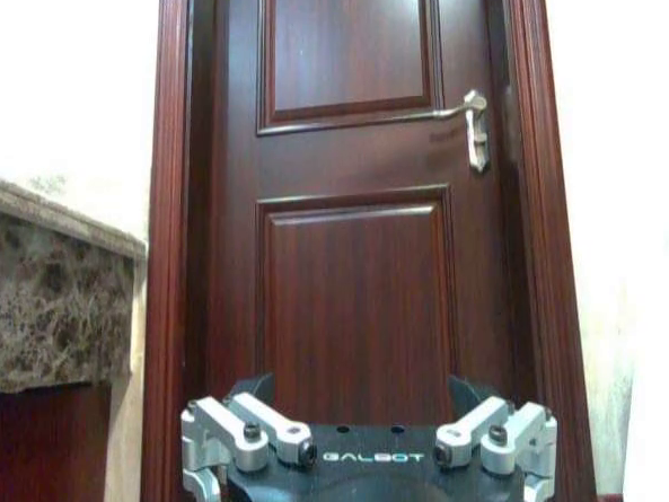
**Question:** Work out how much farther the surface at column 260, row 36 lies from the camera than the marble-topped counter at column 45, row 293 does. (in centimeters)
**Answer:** 39.4 cm

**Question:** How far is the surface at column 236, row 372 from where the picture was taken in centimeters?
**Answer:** 85.2 cm

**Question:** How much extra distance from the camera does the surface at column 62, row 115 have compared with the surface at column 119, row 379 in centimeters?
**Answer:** 14.5 cm

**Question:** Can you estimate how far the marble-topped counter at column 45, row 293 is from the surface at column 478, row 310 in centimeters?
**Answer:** 80.3 cm

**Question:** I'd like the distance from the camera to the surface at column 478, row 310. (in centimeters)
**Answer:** 80.1 cm

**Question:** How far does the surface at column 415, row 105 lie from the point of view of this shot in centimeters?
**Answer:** 88.9 cm

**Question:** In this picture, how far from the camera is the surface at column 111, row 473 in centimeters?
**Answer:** 74.7 cm

